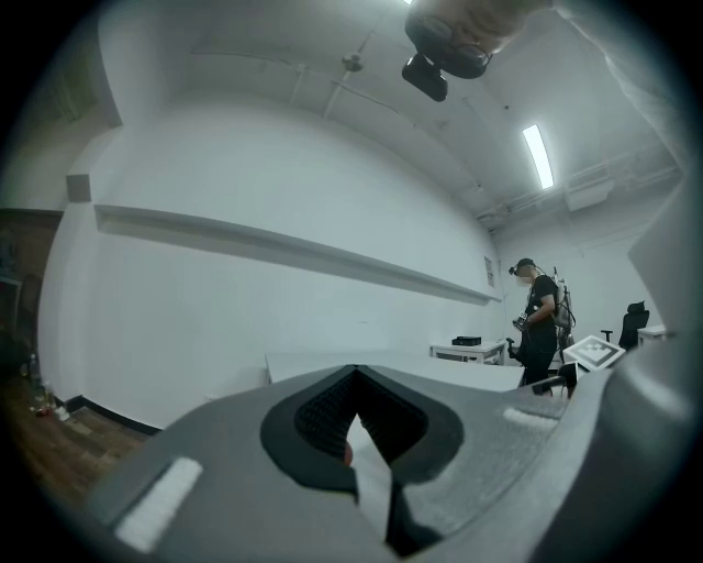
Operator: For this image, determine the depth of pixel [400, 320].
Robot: ~1.337 metres
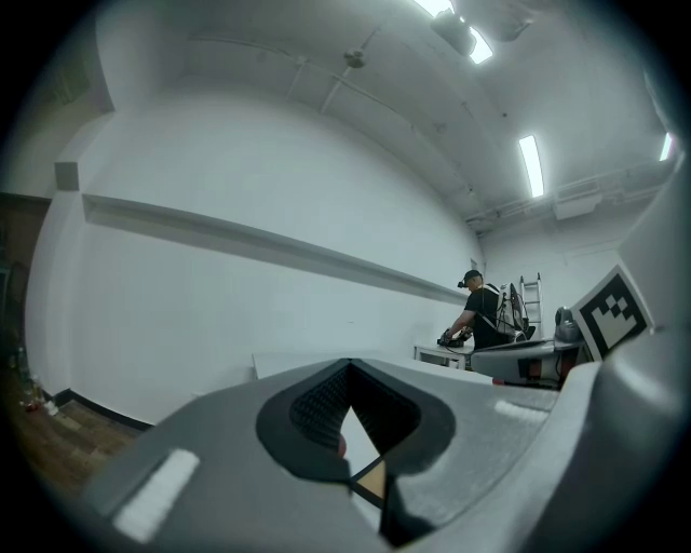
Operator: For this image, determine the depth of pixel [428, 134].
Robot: ~1.346 metres
